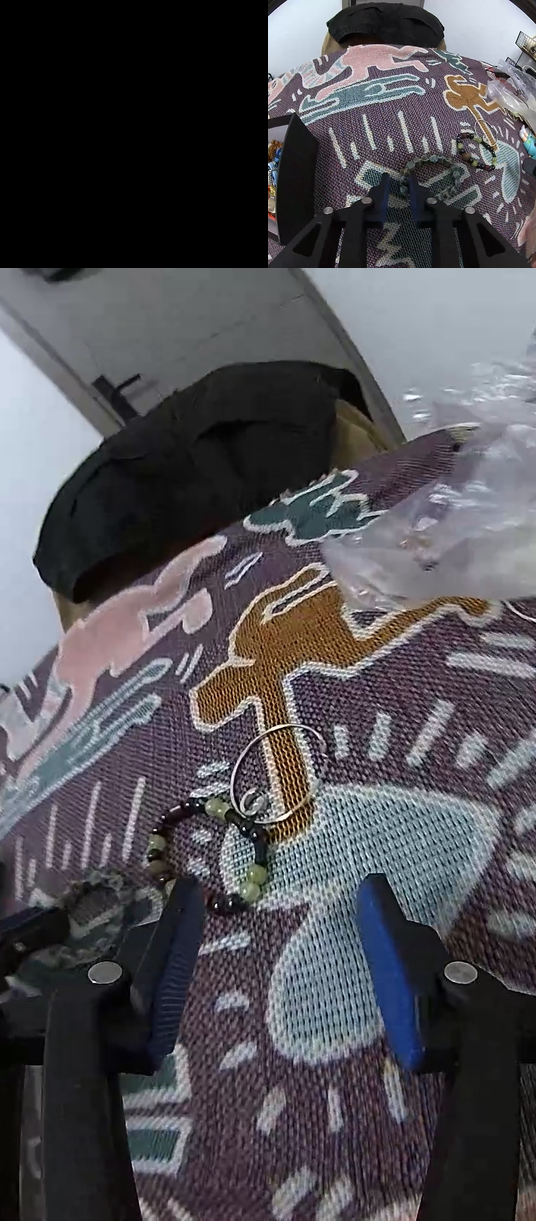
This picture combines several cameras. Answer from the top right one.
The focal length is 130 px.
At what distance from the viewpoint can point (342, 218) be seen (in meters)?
0.06

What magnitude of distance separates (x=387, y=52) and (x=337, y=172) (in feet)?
0.90

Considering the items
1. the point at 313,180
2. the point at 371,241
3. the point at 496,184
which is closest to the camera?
the point at 371,241

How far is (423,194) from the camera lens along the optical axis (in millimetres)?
84

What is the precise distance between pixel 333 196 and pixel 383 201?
67 mm

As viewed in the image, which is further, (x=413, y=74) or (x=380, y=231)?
(x=413, y=74)

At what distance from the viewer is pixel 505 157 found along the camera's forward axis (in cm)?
15.7

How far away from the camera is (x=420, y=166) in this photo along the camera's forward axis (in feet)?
0.45

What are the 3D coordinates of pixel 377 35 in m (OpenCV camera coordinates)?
(-0.088, -0.376, 0.369)

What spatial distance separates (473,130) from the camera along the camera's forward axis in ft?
0.57

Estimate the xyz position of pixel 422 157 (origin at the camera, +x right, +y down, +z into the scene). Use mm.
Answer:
(23, 26, 138)

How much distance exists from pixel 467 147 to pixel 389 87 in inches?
5.92

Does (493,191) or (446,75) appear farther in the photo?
(446,75)

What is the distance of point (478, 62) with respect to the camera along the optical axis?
33.1 cm

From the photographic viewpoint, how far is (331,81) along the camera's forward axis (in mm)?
200

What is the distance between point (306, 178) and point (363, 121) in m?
0.10

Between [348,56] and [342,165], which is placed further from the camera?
[348,56]

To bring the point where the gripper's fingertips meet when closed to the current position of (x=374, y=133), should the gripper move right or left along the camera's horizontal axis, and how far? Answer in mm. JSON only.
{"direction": "left", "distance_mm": 28}

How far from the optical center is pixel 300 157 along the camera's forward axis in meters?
0.09

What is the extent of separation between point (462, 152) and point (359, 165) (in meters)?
0.12

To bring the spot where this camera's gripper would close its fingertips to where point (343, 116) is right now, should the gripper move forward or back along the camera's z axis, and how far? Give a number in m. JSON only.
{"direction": "forward", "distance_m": 0.032}

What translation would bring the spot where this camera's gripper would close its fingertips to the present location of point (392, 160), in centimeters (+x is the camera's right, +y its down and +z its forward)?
(-0.7, -1.6, 0.8)

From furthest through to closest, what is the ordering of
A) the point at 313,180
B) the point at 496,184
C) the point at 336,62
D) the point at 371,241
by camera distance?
the point at 336,62
the point at 496,184
the point at 313,180
the point at 371,241

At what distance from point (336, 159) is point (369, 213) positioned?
8.3 cm

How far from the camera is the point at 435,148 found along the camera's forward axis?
15.0 centimetres

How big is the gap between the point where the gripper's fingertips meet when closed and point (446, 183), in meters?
0.06

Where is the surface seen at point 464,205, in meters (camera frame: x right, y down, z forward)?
(0.072, 0.079, 0.115)
